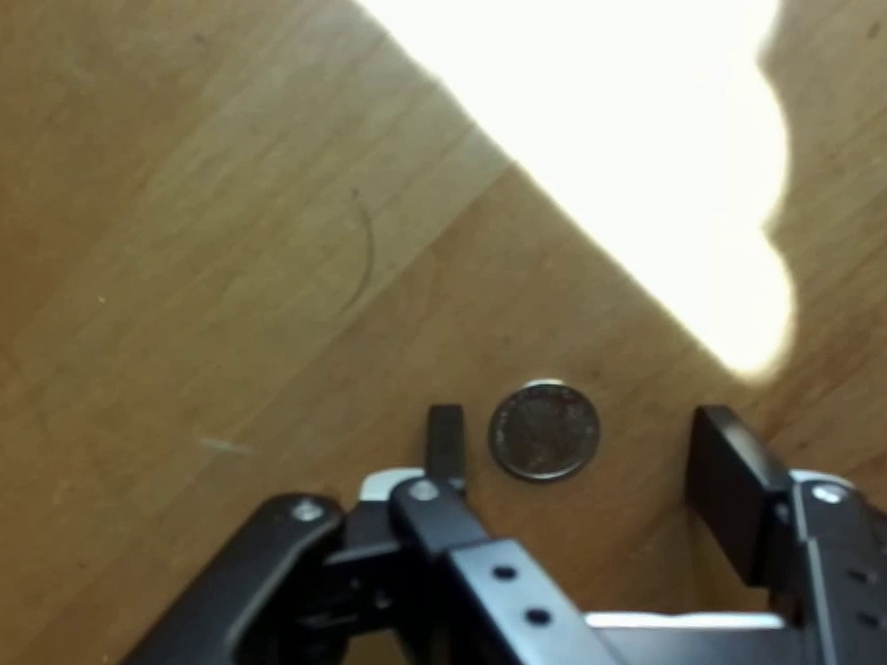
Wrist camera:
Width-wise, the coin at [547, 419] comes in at 1.0 inches.
